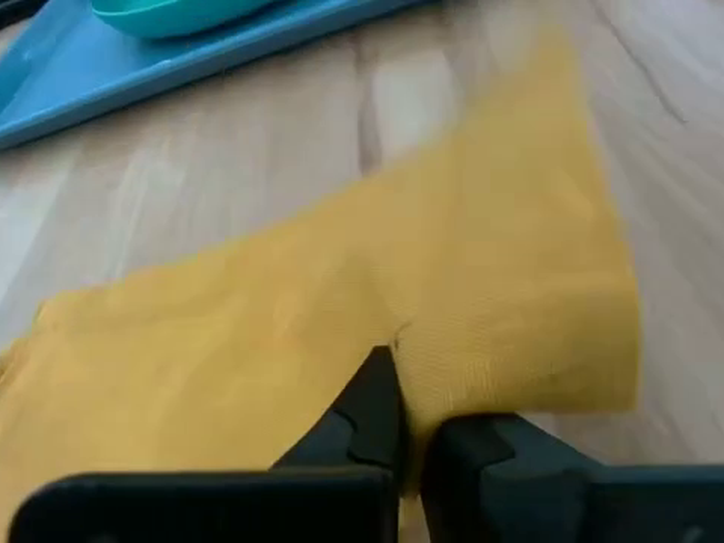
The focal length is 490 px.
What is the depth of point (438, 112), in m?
0.223
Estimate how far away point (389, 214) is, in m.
0.181
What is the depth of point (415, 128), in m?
0.221
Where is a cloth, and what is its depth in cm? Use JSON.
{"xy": [180, 368], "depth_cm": 16.8}
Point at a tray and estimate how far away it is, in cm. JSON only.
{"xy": [76, 70], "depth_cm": 41.7}
